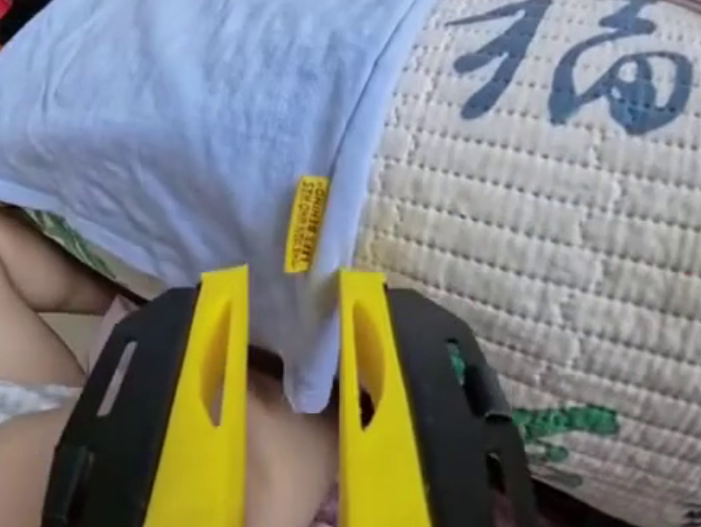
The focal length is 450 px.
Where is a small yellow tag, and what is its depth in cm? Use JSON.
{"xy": [308, 210], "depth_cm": 17.4}
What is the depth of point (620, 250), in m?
0.128
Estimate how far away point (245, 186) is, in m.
0.202
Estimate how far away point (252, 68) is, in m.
0.204
